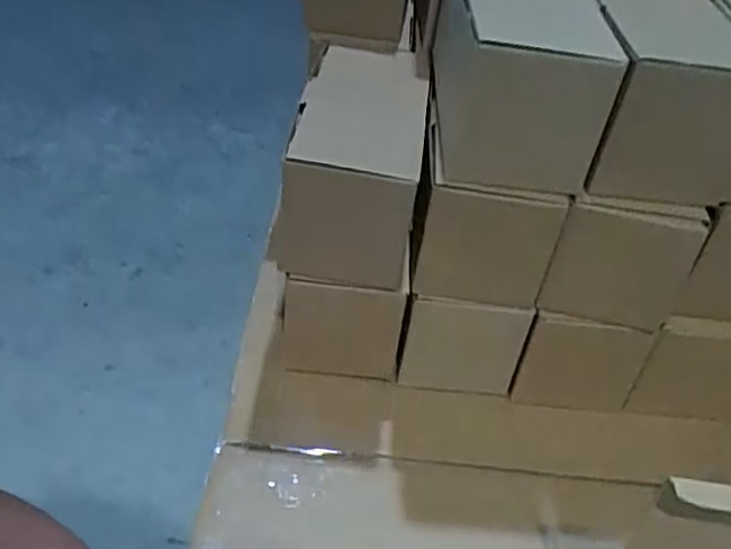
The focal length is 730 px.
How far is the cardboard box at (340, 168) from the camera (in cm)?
58.3
